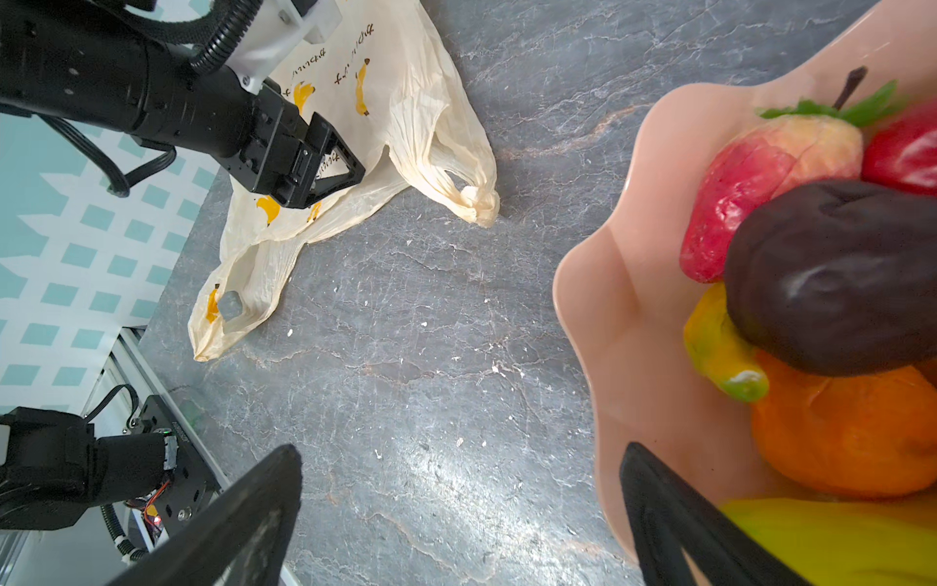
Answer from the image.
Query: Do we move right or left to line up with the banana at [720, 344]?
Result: Right
